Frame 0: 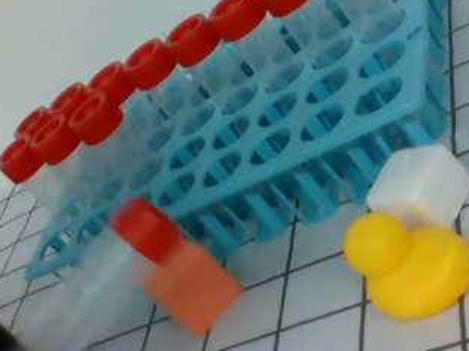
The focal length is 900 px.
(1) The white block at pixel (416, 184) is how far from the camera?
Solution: The estimated depth of the white block at pixel (416, 184) from the camera is 39.6 cm.
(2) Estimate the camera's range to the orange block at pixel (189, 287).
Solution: The camera is separated from the orange block at pixel (189, 287) by 44.6 cm.
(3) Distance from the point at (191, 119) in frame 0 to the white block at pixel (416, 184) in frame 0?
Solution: The distance separating the white block at pixel (416, 184) in frame 0 and the point at (191, 119) in frame 0 is roughly 16.8 cm.
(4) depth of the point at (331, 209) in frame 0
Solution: In camera coordinates, the point at (331, 209) in frame 0 has a depth of 46.0 cm.
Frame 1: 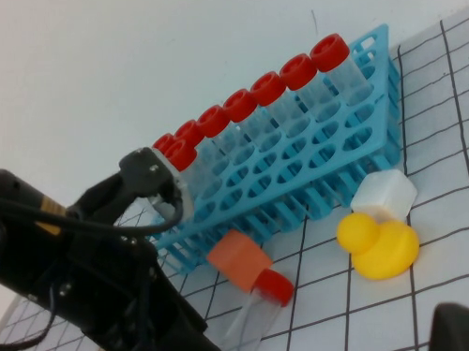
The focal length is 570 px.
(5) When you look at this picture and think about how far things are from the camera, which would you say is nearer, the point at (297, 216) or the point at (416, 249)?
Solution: Of the point at (416, 249) and the point at (297, 216), the one nearer the lens is the point at (416, 249).
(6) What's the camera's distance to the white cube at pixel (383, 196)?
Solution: Looking through the camera, the white cube at pixel (383, 196) is about 38.9 cm away.
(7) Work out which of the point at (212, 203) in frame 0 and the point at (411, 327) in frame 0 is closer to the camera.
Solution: Comparing how far the point at (212, 203) in frame 0 and the point at (411, 327) in frame 0 are from the camera, the nearer is the point at (411, 327) in frame 0.
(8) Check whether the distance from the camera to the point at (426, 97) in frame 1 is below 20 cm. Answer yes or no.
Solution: No
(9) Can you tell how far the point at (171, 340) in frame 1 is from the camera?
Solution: The point at (171, 340) in frame 1 has a depth from the camera of 33.9 cm.
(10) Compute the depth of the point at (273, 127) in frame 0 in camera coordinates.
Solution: The depth of the point at (273, 127) in frame 0 is 46.6 cm.
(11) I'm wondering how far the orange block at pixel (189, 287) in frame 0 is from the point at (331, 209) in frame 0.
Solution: The estimated distance from the orange block at pixel (189, 287) in frame 0 to the point at (331, 209) in frame 0 is 8.2 cm.
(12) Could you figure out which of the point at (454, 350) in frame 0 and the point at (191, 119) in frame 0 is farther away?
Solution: Of the point at (454, 350) in frame 0 and the point at (191, 119) in frame 0, the camera is farther from the point at (191, 119) in frame 0.
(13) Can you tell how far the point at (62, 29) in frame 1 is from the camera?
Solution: The point at (62, 29) in frame 1 appears at a camera distance of 67.5 cm.
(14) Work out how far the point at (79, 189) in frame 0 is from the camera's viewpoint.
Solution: Seen from the camera, the point at (79, 189) in frame 0 lies at a depth of 53.1 cm.
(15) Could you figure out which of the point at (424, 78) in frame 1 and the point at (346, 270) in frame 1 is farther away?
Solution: Comparing how far the point at (424, 78) in frame 1 and the point at (346, 270) in frame 1 are from the camera, the farther is the point at (424, 78) in frame 1.
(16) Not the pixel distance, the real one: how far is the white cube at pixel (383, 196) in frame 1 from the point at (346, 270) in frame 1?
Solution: The distance from the white cube at pixel (383, 196) in frame 1 to the point at (346, 270) in frame 1 is 5.9 cm.
